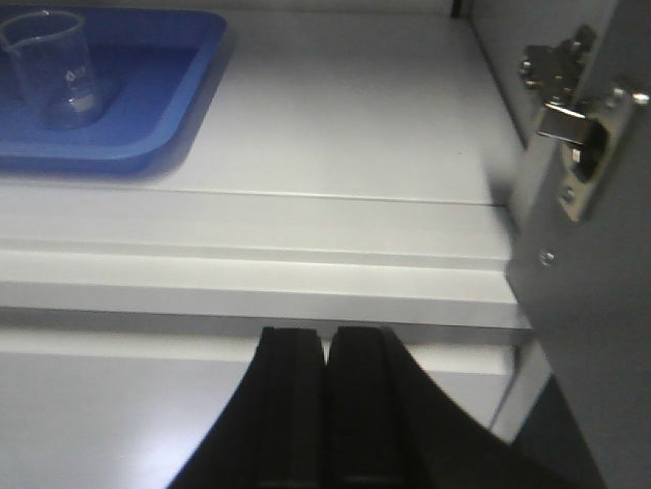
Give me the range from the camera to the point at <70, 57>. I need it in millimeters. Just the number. 374
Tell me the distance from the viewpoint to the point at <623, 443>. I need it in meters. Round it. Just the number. 0.20
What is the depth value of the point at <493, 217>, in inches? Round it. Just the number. 13
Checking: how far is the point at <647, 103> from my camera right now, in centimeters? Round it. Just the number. 19
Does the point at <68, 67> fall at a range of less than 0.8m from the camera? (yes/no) Yes
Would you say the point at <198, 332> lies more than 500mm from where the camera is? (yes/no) No
